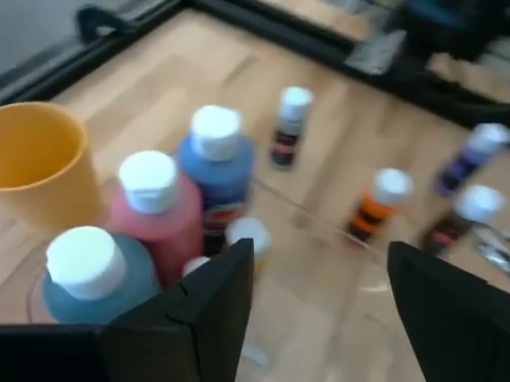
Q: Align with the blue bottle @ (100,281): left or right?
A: Left
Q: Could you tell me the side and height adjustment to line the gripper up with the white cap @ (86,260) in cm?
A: 9.6 centimetres left / 2.0 centimetres down
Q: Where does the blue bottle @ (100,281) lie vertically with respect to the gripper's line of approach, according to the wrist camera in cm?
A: 2.9 centimetres down
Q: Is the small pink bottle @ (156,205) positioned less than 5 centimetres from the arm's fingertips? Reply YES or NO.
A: NO
